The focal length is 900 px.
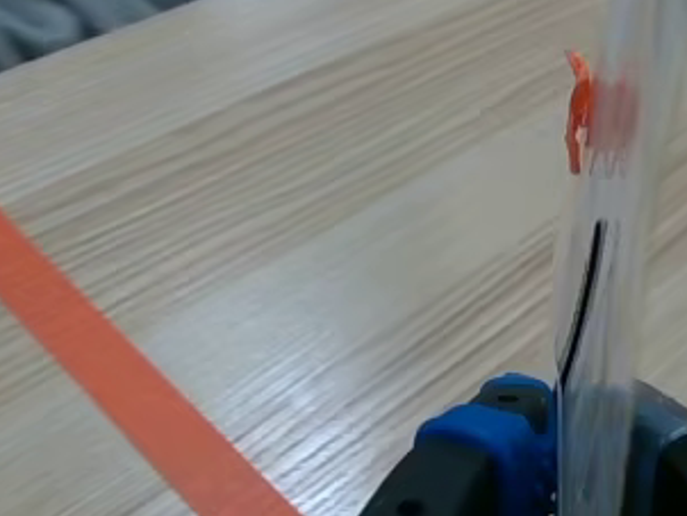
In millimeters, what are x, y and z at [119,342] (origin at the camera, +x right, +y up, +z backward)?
(-67, -26, -283)

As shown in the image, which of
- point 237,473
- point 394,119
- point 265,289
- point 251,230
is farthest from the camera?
point 394,119

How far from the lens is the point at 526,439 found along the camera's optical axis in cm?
11.2

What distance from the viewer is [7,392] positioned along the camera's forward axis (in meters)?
0.27

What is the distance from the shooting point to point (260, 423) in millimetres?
259

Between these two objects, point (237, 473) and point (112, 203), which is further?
point (112, 203)

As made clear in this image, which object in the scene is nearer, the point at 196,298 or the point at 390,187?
the point at 196,298

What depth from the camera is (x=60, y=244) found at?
0.32m

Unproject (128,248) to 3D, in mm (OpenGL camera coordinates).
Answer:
(-70, 2, -313)

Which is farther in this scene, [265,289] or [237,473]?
[265,289]

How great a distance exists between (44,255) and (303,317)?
0.09m

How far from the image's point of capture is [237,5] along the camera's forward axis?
0.43 m

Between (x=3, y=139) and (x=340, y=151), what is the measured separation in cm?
12.2

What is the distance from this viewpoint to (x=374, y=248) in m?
0.31

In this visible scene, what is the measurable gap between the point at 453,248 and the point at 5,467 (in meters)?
0.15

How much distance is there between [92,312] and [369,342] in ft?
0.28

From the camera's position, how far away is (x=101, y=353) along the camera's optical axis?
0.28 metres

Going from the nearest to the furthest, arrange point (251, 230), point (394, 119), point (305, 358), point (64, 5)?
point (305, 358) → point (251, 230) → point (394, 119) → point (64, 5)

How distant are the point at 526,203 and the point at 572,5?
15.0 cm

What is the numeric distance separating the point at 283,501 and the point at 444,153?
0.16 m

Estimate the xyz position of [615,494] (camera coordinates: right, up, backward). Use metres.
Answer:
(0.034, -0.029, -0.105)

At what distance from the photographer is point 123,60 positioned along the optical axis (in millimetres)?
395

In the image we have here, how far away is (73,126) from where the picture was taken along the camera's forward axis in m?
0.36
